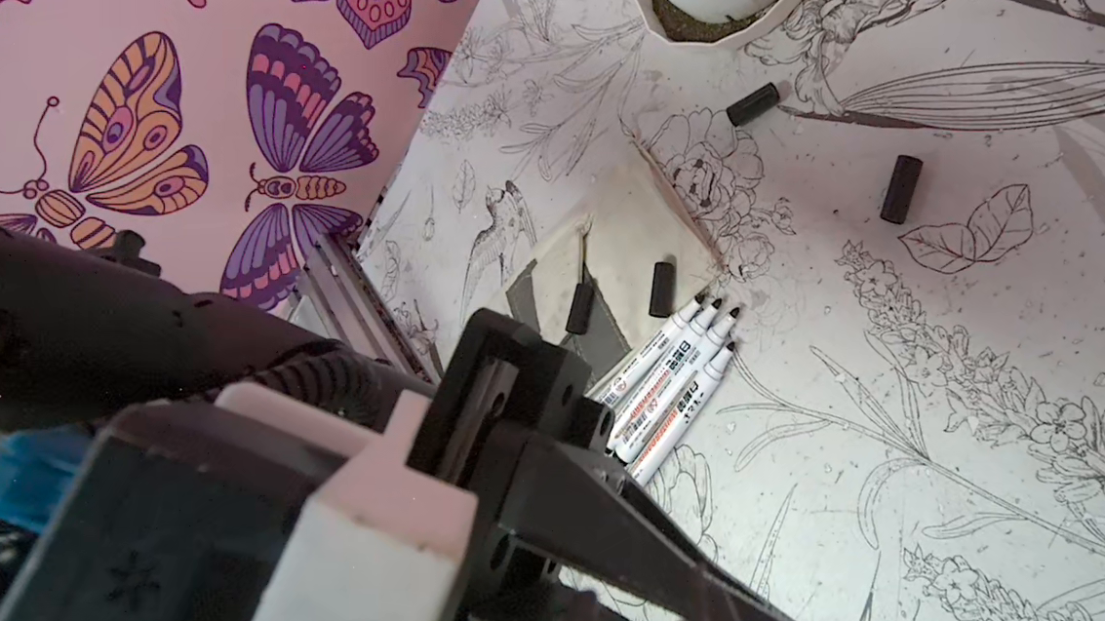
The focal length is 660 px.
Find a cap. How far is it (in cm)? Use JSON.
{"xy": [902, 187], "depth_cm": 35.9}
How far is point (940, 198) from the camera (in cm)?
35.7
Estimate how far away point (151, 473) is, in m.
0.08
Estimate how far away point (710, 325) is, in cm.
42.1
